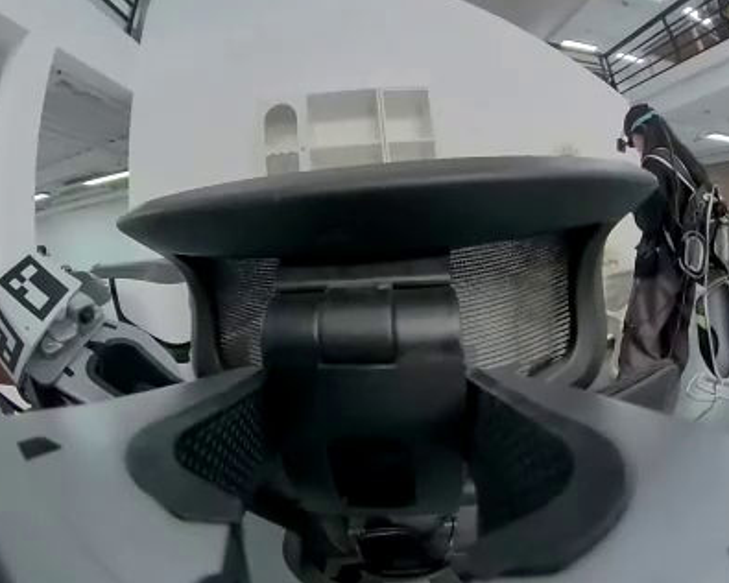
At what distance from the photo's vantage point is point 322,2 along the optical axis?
126.0cm

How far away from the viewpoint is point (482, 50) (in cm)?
134.6

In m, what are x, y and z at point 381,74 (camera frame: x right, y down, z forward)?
(0.097, -1.320, 1.381)

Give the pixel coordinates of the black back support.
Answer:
(373,380)

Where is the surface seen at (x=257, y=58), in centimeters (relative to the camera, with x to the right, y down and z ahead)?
(-72.2, -147.7, 134.8)

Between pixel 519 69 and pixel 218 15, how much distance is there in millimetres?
2230

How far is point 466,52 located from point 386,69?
580 millimetres

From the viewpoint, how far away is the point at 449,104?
4.684 ft

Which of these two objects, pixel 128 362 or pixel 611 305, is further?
pixel 611 305

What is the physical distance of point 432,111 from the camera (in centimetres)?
125.9

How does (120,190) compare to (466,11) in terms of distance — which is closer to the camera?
(466,11)

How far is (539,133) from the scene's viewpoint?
147.8cm

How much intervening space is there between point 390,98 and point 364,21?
695 mm

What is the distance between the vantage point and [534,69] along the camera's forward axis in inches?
54.08

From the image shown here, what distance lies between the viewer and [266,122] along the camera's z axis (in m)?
1.285

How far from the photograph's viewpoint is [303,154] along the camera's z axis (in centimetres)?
131.0

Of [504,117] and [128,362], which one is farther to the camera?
[504,117]

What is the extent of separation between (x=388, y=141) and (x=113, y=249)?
10.124 feet
